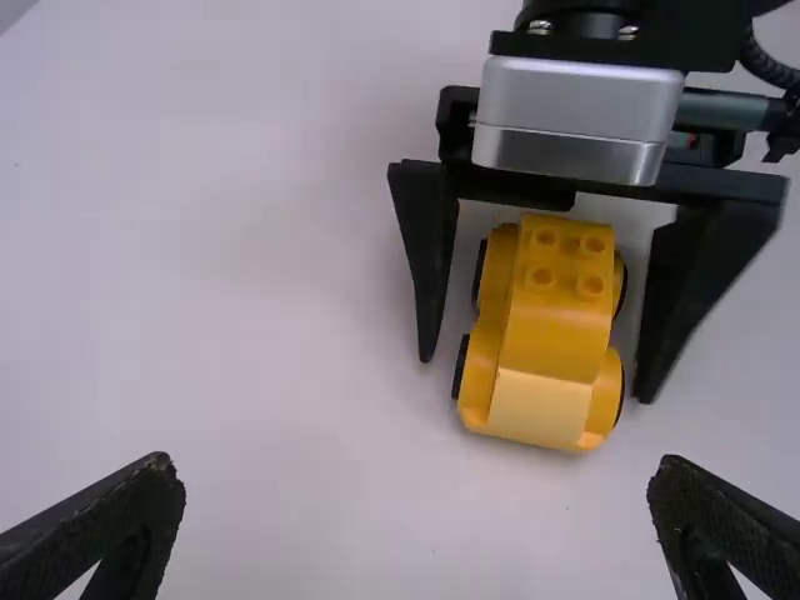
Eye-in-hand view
Report fingertip-to-car seen at (545, 330) range. Answer: Roughly 83 mm
